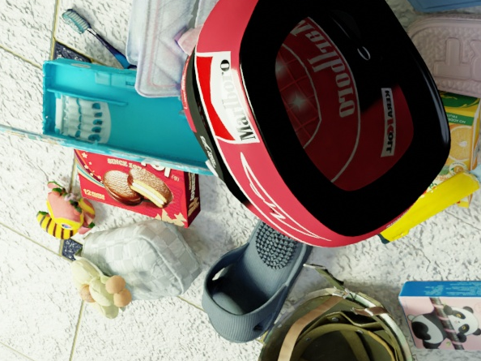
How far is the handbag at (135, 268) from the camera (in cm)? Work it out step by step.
Opposite edges: (74, 284), (188, 243)
Actual size ≈ 16.0 cm
Size in pixels = √((188 - 74)² + (284 - 243)²) = 121 px
Focal length ≈ 740 px
Depth = focal length · actual size / size in pixels = 740 · 16.0 / 121 = 97.9 cm
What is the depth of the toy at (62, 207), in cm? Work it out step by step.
Opposite edges: (46, 200), (94, 225)
Actual size ≈ 7.4 cm
Size in pixels = √((94 - 46)² + (225 - 200)²) = 54 px
Depth = focal length · actual size / size in pixels = 740 · 7.4 / 54 = 101.4 cm
